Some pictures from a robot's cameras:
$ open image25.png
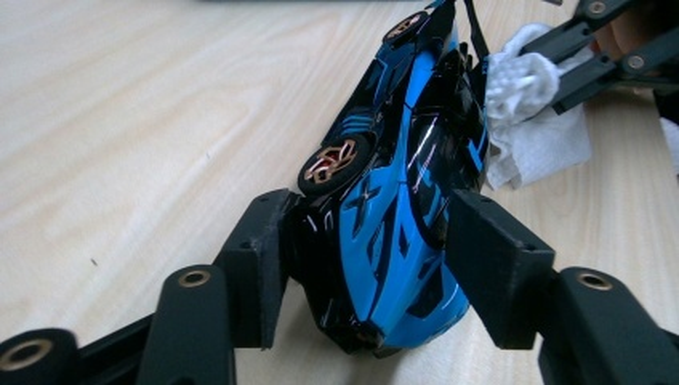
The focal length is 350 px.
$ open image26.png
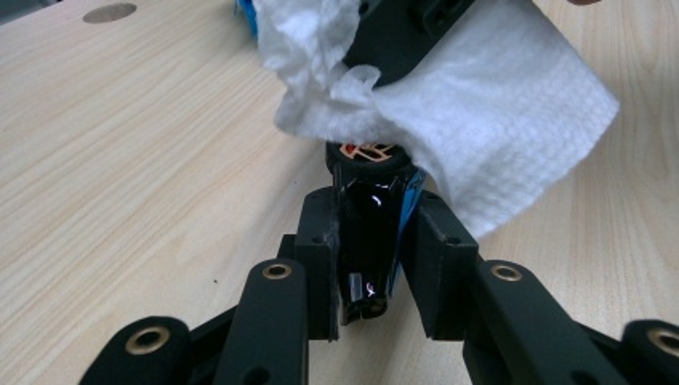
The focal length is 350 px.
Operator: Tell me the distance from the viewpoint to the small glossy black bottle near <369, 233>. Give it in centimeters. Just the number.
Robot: 8.9
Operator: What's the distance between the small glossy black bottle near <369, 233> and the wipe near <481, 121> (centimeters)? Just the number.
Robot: 4.4
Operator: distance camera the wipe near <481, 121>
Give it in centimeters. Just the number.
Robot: 9.5
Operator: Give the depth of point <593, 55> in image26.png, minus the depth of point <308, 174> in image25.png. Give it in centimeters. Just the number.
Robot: 13.8
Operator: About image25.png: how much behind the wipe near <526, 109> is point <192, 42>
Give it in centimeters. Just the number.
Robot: 6.0
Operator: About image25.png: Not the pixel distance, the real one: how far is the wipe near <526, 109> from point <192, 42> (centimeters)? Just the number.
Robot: 18.2
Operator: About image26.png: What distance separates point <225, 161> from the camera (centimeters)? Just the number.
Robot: 18.5
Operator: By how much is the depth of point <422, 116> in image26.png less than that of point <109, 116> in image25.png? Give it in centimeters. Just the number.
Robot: 6.7
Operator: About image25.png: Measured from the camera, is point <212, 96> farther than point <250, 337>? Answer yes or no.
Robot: yes
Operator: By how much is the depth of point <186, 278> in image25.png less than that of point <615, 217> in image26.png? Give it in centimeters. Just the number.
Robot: 8.4
